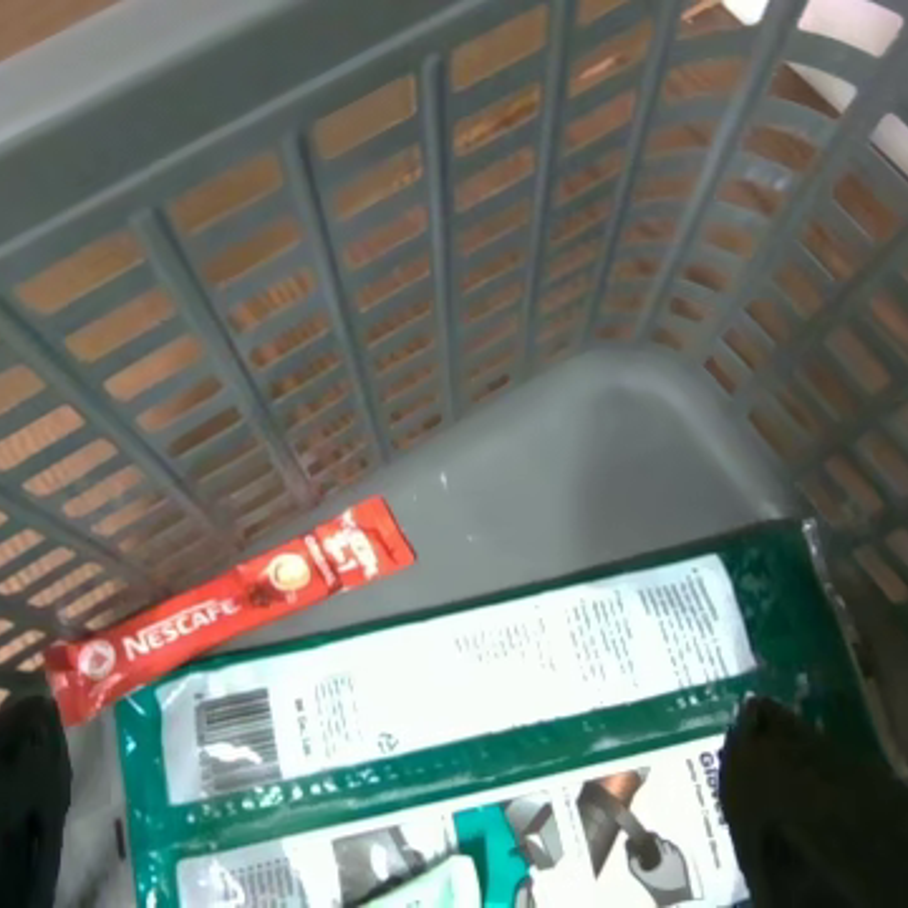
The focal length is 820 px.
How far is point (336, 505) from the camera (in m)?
0.37
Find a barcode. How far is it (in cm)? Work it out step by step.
Pixel: (238, 765)
Opposite edges: (230, 693), (242, 788)
Size in the image = √((242 - 230)² + (788 - 693)²) = 96 px
Real size ≈ 3.7 cm
Depth = focal length × real size / size in the image = 820 × 3.7 / 96 = 31.6 cm
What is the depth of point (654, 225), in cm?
30.6
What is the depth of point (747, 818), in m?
0.09
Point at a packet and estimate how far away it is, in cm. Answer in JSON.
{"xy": [351, 551], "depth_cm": 36.1}
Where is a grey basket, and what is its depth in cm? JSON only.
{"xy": [200, 261], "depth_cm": 19.5}
